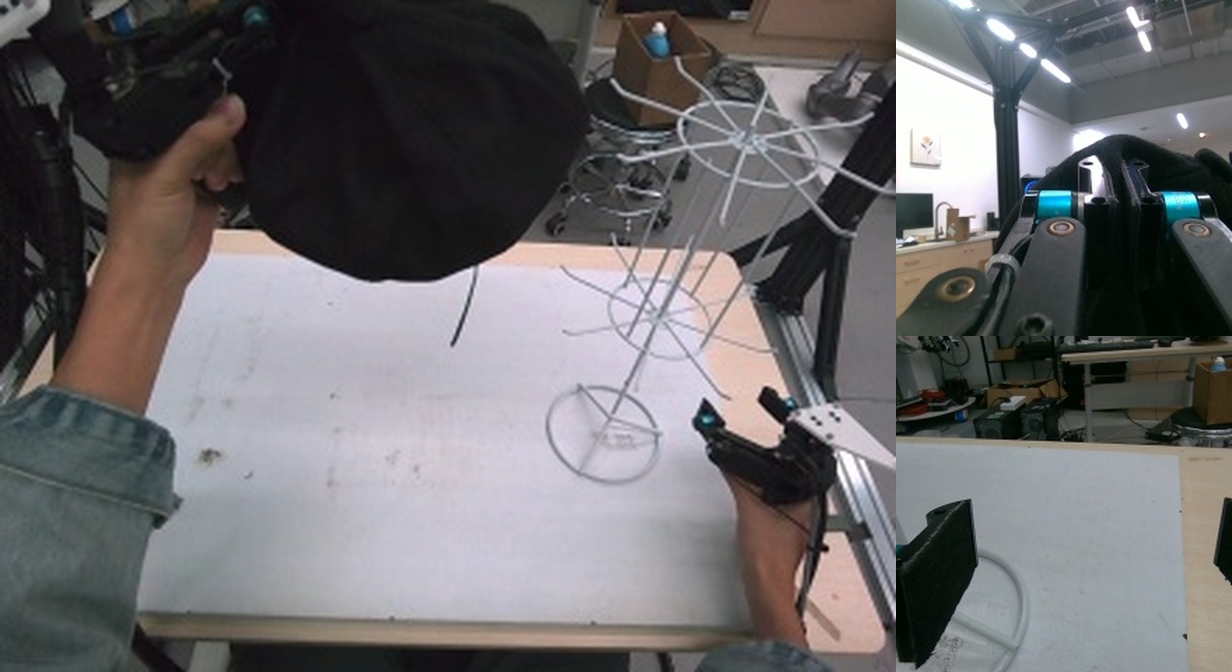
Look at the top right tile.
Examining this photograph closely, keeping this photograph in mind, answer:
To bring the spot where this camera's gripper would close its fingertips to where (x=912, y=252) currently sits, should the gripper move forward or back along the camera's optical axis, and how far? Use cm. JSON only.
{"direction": "forward", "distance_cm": 267.2}

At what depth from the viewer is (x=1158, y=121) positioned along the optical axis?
619.8cm

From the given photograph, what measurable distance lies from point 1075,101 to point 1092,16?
5194mm

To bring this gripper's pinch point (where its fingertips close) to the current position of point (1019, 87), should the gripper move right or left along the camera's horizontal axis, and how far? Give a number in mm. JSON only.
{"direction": "left", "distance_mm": 228}

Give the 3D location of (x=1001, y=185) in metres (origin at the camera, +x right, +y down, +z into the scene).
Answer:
(-0.289, 0.082, 1.441)

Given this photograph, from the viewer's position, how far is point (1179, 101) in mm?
5653

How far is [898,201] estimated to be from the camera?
314.2cm

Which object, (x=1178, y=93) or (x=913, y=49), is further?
(x=1178, y=93)

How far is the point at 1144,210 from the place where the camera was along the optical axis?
0.265 ft

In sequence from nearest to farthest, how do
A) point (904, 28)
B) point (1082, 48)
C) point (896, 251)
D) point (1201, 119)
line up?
point (896, 251), point (904, 28), point (1082, 48), point (1201, 119)

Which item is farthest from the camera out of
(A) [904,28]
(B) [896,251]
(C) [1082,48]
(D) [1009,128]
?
(C) [1082,48]

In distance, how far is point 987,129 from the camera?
15.068 feet

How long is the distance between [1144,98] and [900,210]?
15.221 feet

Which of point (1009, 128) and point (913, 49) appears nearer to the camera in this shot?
point (1009, 128)

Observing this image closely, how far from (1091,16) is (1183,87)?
4.828 meters

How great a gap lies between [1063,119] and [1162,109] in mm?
2004

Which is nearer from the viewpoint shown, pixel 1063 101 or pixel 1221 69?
pixel 1221 69

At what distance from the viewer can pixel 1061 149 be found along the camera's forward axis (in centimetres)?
620.1

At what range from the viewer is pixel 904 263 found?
2708 millimetres

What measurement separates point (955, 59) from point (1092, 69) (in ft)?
8.620

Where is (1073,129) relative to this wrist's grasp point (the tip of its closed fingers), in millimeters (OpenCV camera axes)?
(194, -860, 6632)

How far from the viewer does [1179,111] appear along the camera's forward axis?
5.809 metres

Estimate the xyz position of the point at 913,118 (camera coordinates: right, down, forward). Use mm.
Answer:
(-1723, -571, 3577)

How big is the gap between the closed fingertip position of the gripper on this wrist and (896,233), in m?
3.415

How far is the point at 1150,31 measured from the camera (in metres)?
4.581

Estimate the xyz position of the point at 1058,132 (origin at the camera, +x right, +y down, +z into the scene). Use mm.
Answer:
(-91, -728, 6224)

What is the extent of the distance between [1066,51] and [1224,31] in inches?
100.61
